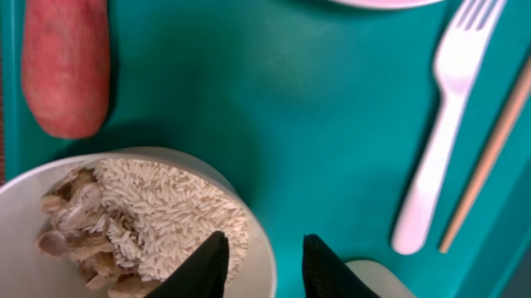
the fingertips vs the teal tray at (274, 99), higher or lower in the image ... Lower.
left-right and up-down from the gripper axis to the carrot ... Left 72 mm, then up 57 mm.
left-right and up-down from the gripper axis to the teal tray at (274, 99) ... Right 5 mm, then up 34 mm.
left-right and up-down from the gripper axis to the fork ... Right 96 mm, then up 20 mm.
